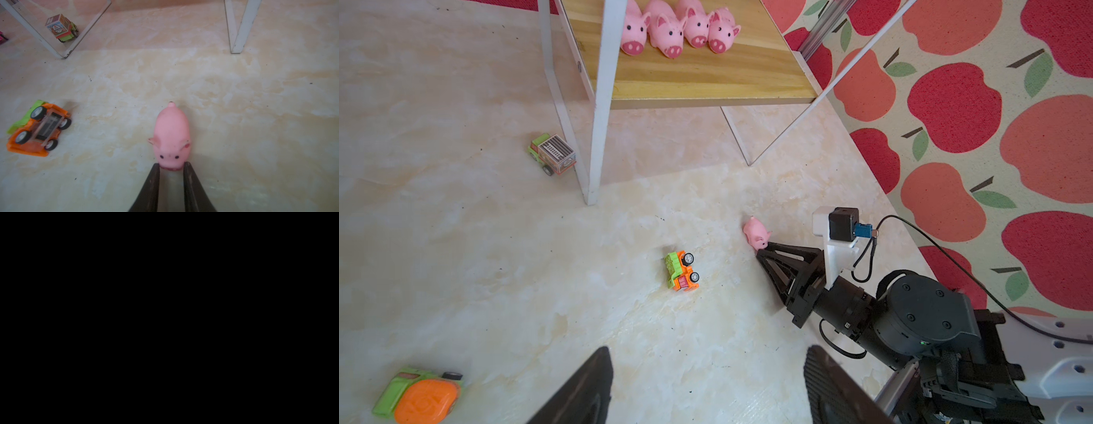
Looking at this frame, should the TCP go left to align with the orange-and-green truck @ (36, 128)? Return JSON.
=> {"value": true}
Up-down offset from the TCP line to the pink pig @ (171, 135), per the wrist camera (mm)? Return JSON. Use signs: + is down.
=> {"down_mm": -25}
gripper cam: up or down to line up with the orange-and-green truck @ (36, 128)? Return JSON.
=> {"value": "up"}
